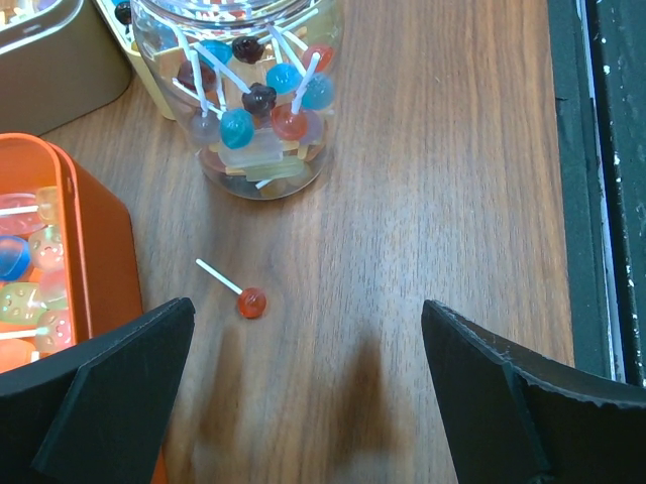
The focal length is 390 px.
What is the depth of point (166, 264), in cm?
20.2
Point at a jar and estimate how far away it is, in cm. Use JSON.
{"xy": [240, 70], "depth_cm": 14.0}
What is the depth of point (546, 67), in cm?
25.4
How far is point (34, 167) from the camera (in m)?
0.177
